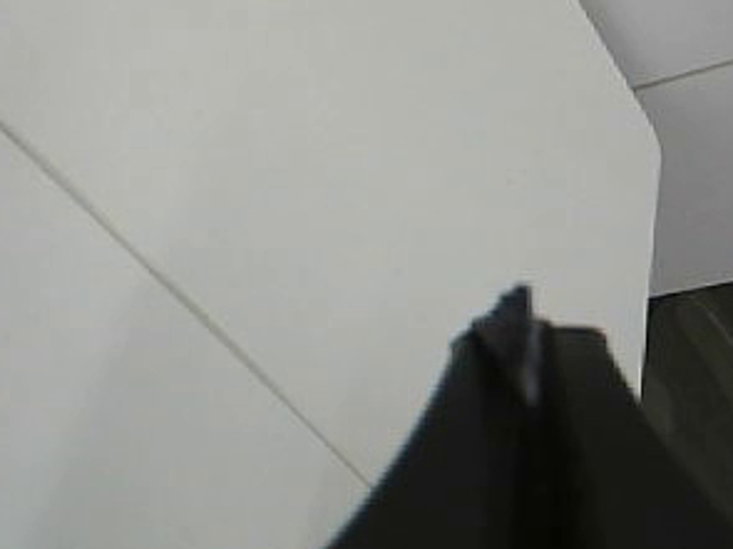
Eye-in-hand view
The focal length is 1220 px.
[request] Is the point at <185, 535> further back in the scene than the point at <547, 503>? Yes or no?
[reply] yes
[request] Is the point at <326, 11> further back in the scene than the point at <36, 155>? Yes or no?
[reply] yes
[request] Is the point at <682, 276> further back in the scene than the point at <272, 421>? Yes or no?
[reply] yes
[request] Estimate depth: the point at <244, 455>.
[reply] About 64.8 centimetres.
